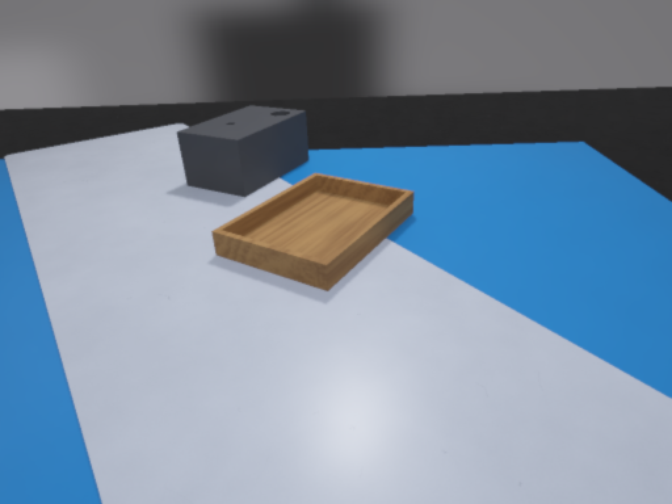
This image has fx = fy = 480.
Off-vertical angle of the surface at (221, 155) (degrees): 0
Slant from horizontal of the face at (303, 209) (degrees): 1
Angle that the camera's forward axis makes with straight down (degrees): 60
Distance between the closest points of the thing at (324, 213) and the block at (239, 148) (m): 0.05
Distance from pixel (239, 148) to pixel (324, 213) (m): 0.10
